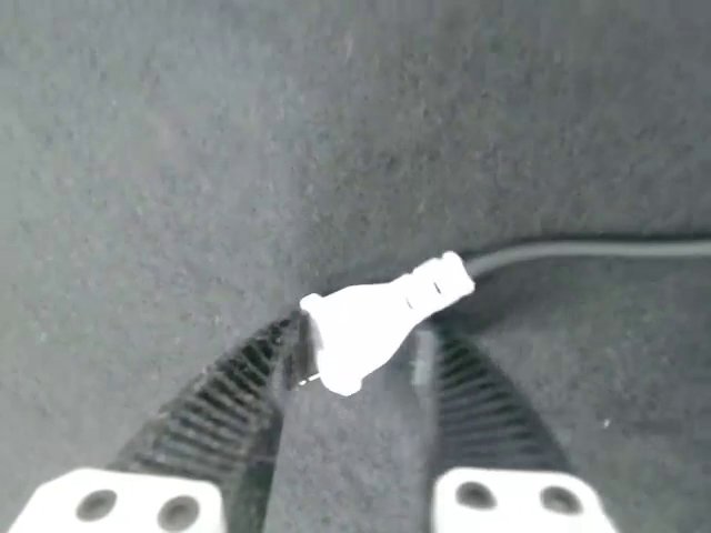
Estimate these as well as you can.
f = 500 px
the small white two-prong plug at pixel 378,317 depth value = 4.5 inches.
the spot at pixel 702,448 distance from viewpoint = 4.5 inches.
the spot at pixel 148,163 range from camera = 4.8 inches.
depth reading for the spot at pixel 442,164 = 4.2 inches.
